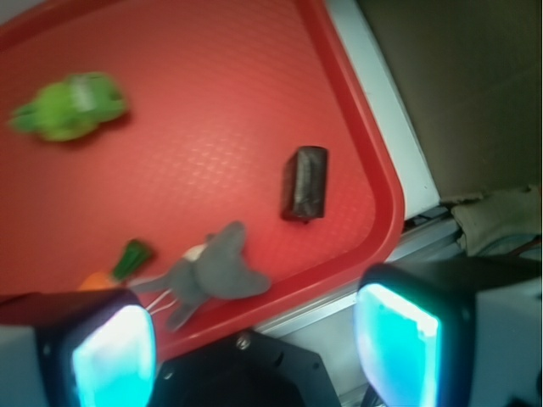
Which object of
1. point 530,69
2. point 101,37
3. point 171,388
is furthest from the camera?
point 101,37

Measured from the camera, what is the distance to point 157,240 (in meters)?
0.21

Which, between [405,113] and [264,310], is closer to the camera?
[264,310]

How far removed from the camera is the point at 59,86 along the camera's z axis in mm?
183

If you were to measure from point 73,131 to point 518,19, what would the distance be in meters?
0.29

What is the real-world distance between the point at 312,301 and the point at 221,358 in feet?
0.27

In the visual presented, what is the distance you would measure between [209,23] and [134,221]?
17.6 cm

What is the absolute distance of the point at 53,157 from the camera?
0.21 m

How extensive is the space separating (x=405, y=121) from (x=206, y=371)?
26.4cm

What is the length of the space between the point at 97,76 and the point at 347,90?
0.19 m

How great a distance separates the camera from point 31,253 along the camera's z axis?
202mm

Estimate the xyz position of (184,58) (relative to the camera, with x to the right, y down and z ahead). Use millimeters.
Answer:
(-60, -123, 225)

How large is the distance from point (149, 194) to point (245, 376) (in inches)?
5.98

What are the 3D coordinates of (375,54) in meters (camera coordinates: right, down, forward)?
(0.107, -0.140, 0.247)

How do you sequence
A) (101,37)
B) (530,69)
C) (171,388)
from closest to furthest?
(530,69) < (171,388) < (101,37)

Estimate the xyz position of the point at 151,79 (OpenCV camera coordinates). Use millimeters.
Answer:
(-86, -104, 221)

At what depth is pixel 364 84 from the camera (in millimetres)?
244

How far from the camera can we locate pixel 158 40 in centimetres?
22.3

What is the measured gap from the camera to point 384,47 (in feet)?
0.79

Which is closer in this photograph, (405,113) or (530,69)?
(530,69)

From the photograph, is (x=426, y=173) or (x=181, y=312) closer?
(x=181, y=312)

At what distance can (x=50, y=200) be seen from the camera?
8.12 inches

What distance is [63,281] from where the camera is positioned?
8.02 inches
